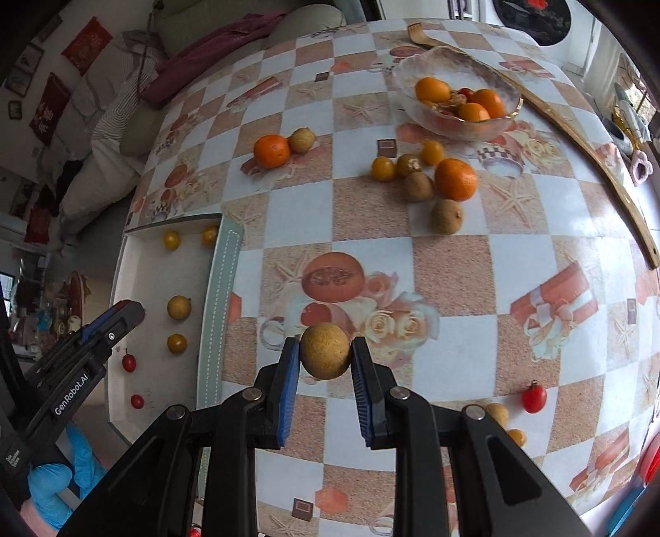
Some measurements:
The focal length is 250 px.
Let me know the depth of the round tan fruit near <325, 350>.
From the lens, the round tan fruit near <325, 350> is about 10.4 cm away.
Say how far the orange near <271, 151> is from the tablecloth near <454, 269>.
As the crow flies, the orange near <271, 151> to the tablecloth near <454, 269> is 19.8 cm.
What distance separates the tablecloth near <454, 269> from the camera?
The distance from the camera to the tablecloth near <454, 269> comes out to 17.6 cm.
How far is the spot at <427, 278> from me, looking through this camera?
In camera coordinates, the spot at <427, 278> has a depth of 18.1 cm.
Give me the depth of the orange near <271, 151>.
The estimated depth of the orange near <271, 151> from the camera is 22.4 cm.
